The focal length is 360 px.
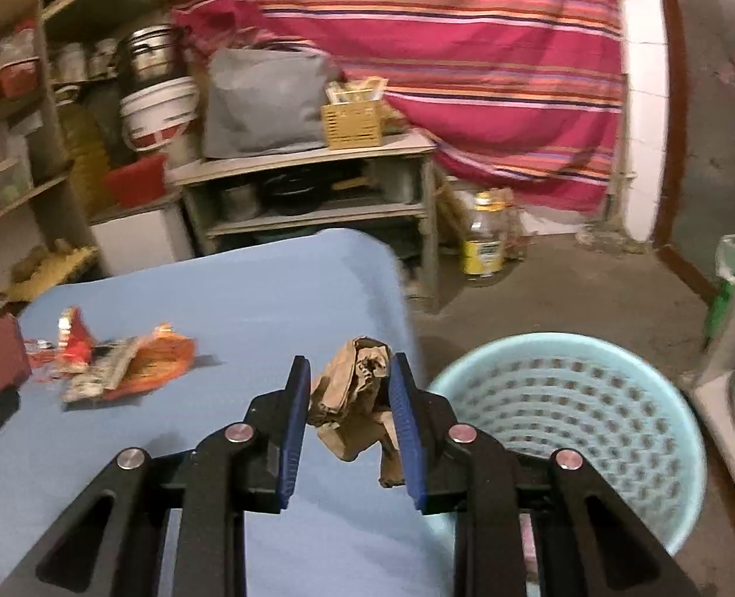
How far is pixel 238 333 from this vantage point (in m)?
0.402

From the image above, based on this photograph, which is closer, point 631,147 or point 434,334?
point 434,334

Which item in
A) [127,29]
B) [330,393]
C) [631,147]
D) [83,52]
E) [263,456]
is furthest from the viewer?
[631,147]

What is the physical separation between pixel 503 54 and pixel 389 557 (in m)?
1.459

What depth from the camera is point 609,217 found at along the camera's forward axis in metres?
1.450

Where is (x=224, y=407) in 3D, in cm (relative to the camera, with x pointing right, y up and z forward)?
(-13.4, -10.6, 31.2)

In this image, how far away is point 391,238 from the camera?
4.172ft

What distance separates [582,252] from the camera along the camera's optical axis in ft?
4.632

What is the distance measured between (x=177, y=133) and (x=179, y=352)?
1.042 m

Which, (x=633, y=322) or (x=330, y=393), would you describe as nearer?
(x=330, y=393)

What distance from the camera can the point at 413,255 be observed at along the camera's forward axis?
1257 mm

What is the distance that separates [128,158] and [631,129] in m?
2.203

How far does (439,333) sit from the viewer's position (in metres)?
1.123

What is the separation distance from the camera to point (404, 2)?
0.940m

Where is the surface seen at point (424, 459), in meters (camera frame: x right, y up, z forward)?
(0.013, -0.035, 0.072)

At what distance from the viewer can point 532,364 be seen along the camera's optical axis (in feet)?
1.067

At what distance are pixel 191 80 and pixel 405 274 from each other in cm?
106.8

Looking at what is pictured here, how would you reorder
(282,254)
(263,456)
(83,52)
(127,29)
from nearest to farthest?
(263,456) → (282,254) → (83,52) → (127,29)

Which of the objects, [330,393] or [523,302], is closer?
[330,393]

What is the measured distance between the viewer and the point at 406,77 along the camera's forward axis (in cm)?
112.0

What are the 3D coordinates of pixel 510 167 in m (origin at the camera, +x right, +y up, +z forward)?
(0.585, 0.519, 1.299)

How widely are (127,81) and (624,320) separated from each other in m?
1.955

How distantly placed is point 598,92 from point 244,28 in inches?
56.39
